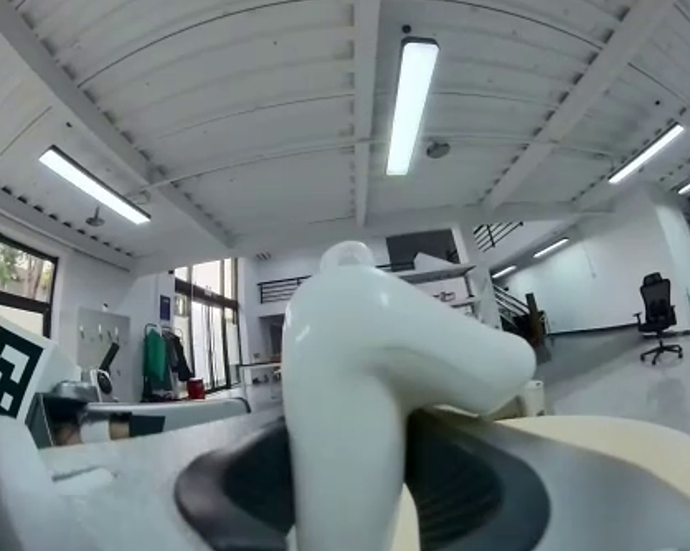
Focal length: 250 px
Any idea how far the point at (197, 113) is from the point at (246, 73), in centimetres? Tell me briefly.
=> About 51 cm, straight-line.
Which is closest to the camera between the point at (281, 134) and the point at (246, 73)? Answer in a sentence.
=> It looks like the point at (246, 73) is nearer.
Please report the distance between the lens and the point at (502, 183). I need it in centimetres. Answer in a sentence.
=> I'd estimate 282 cm.
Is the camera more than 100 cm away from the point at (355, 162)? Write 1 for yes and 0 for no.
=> 1
